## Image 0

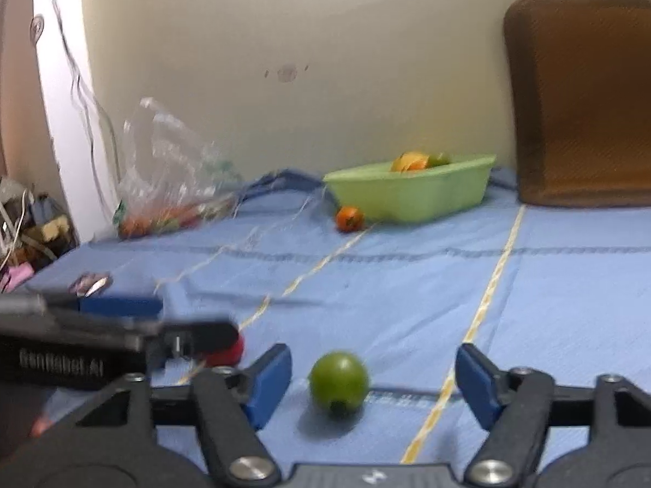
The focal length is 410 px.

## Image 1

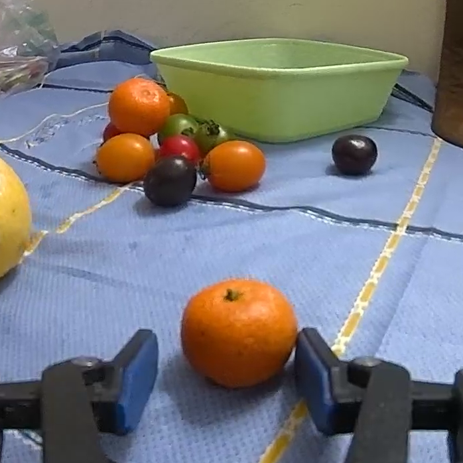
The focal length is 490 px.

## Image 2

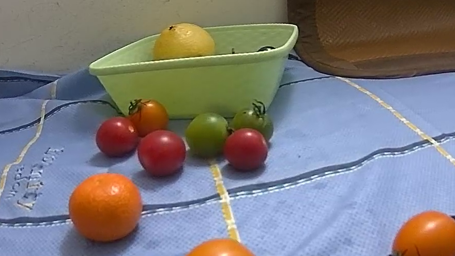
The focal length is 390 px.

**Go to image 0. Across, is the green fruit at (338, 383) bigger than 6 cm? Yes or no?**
No

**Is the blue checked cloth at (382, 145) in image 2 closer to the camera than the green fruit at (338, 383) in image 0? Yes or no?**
No

